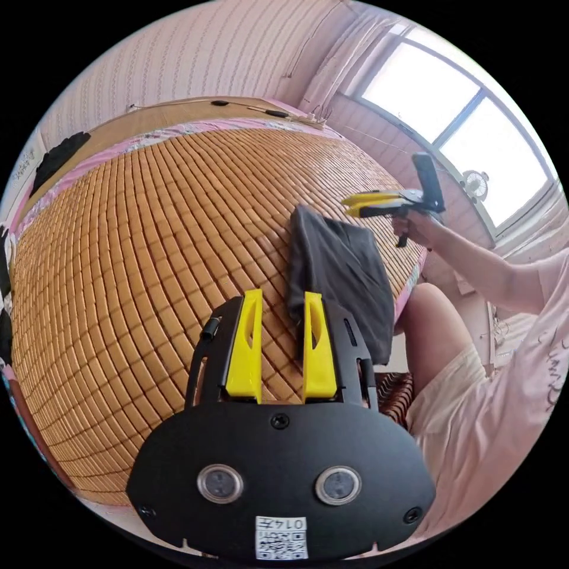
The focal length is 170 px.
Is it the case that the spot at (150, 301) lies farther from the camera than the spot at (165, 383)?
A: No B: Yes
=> B
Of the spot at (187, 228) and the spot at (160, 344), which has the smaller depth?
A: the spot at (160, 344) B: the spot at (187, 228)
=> A
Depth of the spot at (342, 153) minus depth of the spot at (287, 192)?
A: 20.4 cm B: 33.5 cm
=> B
